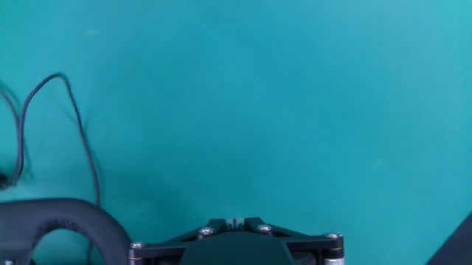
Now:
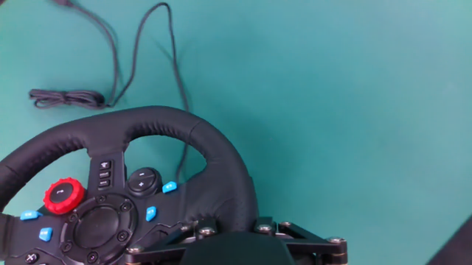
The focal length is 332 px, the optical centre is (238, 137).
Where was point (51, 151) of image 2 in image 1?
out of view
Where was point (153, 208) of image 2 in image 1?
out of view
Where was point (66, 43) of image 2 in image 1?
out of view
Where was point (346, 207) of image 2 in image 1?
out of view
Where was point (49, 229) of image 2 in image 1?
out of view
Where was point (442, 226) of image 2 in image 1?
out of view
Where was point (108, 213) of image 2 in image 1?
out of view
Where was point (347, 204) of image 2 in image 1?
out of view
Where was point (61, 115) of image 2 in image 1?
out of view
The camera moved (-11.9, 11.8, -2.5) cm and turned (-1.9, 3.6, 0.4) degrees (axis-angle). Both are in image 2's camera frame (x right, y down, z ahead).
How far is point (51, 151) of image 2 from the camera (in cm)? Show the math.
Same point in image 1: out of view, so can't triangulate
Depth ≈ 35.8 cm
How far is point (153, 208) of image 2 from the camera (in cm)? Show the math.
Same point in image 1: out of view, so can't triangulate
Depth ≈ 29.8 cm
